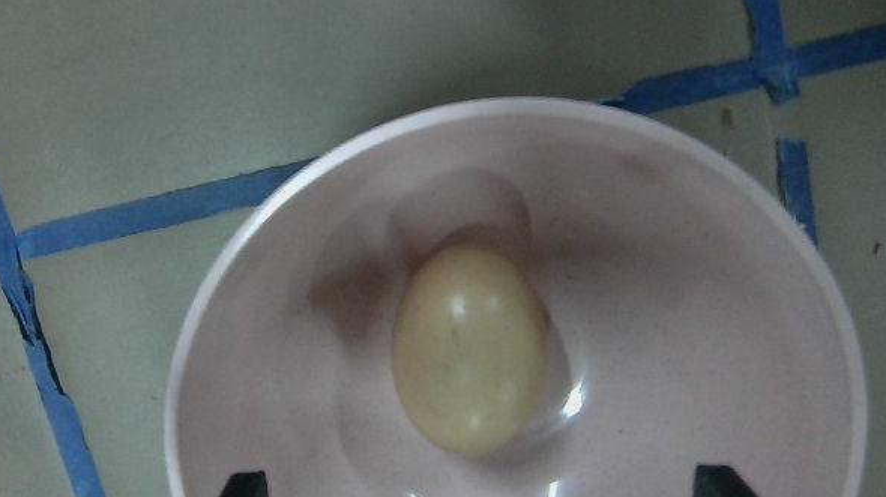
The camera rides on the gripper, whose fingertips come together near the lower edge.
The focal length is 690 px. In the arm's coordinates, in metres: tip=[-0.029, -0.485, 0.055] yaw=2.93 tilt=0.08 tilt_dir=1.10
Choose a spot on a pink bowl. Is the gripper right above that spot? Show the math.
Pink bowl: pixel (706, 347)
Going straight down, the gripper lands at: (470, 443)
Gap right in the image ~ 0.064 m
Gap up in the image ~ 0.022 m
Image right, in the arm's axes = (cos(yaw), sin(yaw)) = (cos(2.93), sin(2.93)) = (-0.978, 0.210)
Image up, in the arm's axes = (-sin(yaw), cos(yaw)) = (-0.210, -0.978)
Move = gap right * image right + gap up * image up = 0.064 * (-0.978, 0.210) + 0.022 * (-0.210, -0.978) = (-0.067, -0.008) m
Target = tip + move = (-0.029, -0.485) + (-0.067, -0.008) = (-0.096, -0.493) m
Distance to move = sqrt((-0.067)**2 + (-0.008)**2) = 0.067 m
Lined up (within 0.02 m)? 0.067 >= 0.02, so no
